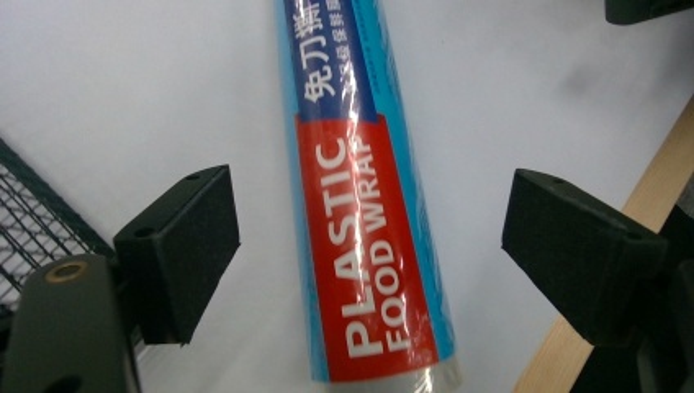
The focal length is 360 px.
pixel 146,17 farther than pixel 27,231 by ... 4.6 centimeters
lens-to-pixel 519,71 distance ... 22.7 centimeters
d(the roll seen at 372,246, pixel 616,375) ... 15.0 centimeters
